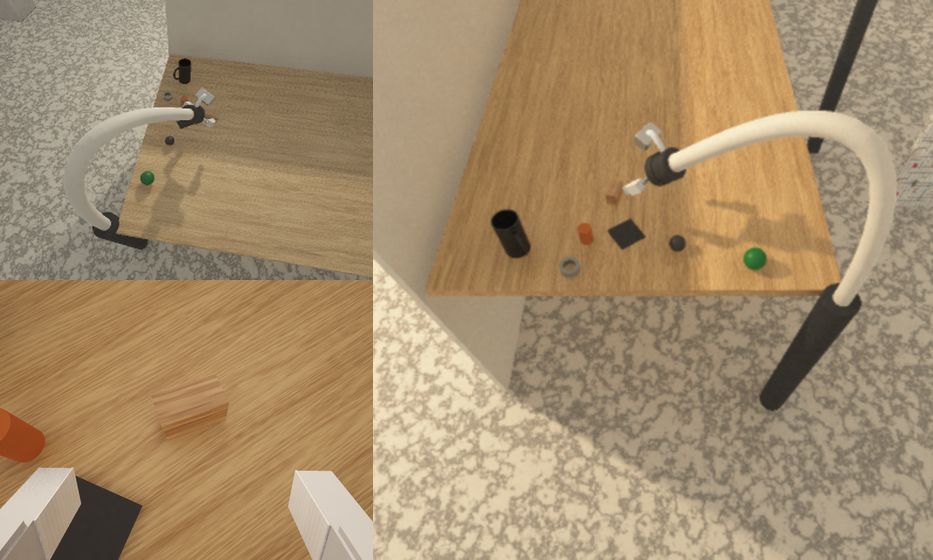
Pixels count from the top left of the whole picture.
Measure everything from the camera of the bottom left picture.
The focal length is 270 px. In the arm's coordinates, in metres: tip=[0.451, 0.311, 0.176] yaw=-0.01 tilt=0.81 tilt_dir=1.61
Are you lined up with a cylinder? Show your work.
Cylinder: pixel (19, 438)
Spot straight below the gripper: (194, 507)
Error right in the picture: about -0.148 m
Error up in the picture: about 0.052 m
Picture right, in the arm's axes = (cos(yaw), sin(yaw)) = (cos(-0.01), sin(-0.01)) = (1.000, -0.010)
Picture up, in the arm's axes = (-sin(yaw), cos(yaw)) = (0.010, 1.000)
Move = error right * picture right + error up * picture up = -0.148 * (1.000, -0.010) + 0.052 * (0.010, 1.000) = (-0.147, 0.053) m
Goal = tip + move = (0.451, 0.311) + (-0.147, 0.053) = (0.304, 0.364) m
Length of the move = sqrt((-0.147)^2 + 0.053^2) = 0.156 m
Lined up (within 0.02 m)? 0.156 >= 0.02, so no
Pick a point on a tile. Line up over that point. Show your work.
Tile: pixel (98, 525)
Spot straight below the gripper: (194, 507)
Error right in the picture: about -0.080 m
Error up in the picture: about -0.016 m
Picture right, in the arm's axes = (cos(yaw), sin(yaw)) = (cos(-0.01), sin(-0.01)) = (1.000, -0.010)
Picture up, in the arm's axes = (-sin(yaw), cos(yaw)) = (0.010, 1.000)
Move = error right * picture right + error up * picture up = -0.080 * (1.000, -0.010) + (-0.016) * (0.010, 1.000) = (-0.080, -0.015) m
Goal = tip + move = (0.451, 0.311) + (-0.080, -0.015) = (0.371, 0.296) m
Length of the move = sqrt((-0.080)^2 + (-0.015)^2) = 0.081 m
Lined up already (within 0.02 m)? 0.081 >= 0.02, so no
